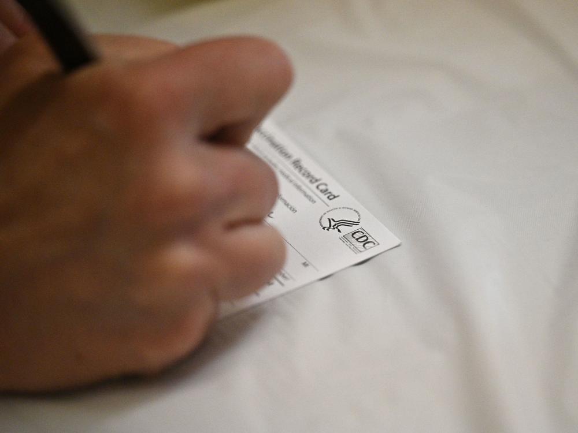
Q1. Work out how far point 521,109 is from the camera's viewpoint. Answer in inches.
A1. 13.7 inches

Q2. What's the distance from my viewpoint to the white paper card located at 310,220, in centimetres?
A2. 30.7 centimetres

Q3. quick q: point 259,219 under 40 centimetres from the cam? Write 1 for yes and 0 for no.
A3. 1

